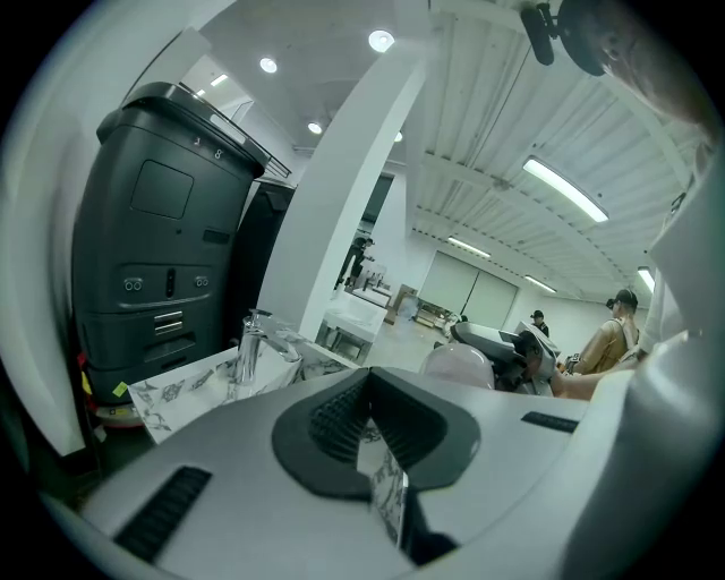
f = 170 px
- camera depth of the spot at pixel [393, 427]: 0.08 meters
- range to the spot at pixel [349, 333]: 0.88 meters
- closer to camera (the spot at pixel [497, 195] vs the spot at pixel [369, 407]): The spot at pixel [369, 407]
- the spot at pixel [391, 162] depth value: 5.03 meters
- depth to the spot at pixel [480, 173]: 1.87 meters
